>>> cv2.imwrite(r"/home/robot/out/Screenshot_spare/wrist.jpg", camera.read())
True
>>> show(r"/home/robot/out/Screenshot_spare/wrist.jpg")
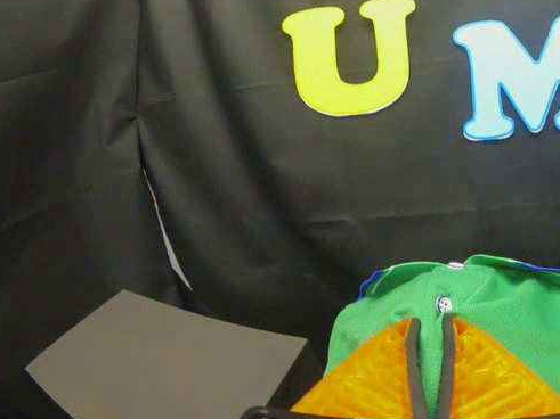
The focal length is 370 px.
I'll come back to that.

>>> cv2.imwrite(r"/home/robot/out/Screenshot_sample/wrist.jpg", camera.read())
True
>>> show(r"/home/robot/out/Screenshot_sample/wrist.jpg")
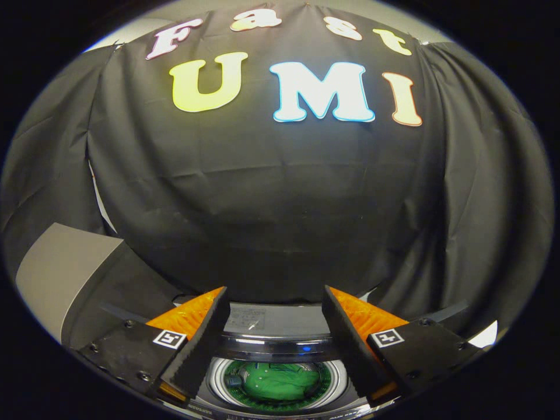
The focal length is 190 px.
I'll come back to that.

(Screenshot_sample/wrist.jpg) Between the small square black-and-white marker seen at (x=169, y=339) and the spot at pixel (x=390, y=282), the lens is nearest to the small square black-and-white marker seen at (x=169, y=339).
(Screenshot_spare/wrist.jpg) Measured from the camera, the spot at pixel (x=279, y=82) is 88 cm away.
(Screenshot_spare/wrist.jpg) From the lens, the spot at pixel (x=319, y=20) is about 80 cm away.
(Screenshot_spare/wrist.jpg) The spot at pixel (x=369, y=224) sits 90 cm from the camera.
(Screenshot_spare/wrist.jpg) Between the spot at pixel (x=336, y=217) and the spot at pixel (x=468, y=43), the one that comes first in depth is the spot at pixel (x=468, y=43).
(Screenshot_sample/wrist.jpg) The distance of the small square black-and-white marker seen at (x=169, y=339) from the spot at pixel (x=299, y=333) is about 31 cm.
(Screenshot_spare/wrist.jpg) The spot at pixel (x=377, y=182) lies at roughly 86 cm from the camera.
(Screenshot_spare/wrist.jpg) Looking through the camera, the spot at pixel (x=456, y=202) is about 78 cm away.
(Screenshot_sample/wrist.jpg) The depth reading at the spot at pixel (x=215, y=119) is 61 cm.
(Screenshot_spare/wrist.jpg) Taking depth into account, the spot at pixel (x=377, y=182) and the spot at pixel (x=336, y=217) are 15 cm apart.
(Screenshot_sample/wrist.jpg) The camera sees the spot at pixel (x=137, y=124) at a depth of 55 cm.
